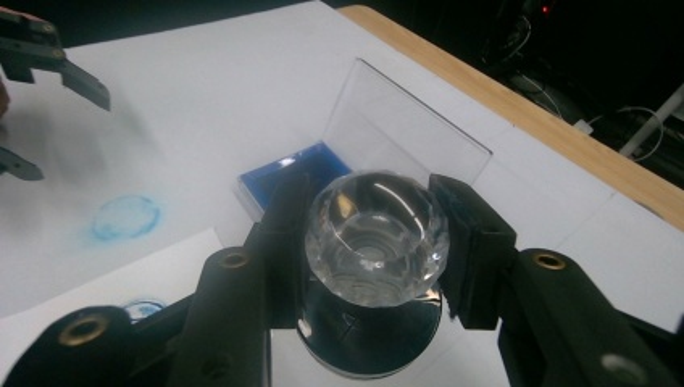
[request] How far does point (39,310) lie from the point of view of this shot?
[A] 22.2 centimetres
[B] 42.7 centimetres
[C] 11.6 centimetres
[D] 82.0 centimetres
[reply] [A] 22.2 centimetres
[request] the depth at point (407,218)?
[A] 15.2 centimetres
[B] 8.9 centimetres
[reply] [B] 8.9 centimetres
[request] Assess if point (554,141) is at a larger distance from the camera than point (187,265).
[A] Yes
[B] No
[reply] [A] Yes
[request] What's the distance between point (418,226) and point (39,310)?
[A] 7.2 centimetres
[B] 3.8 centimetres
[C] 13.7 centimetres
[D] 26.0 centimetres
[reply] [D] 26.0 centimetres
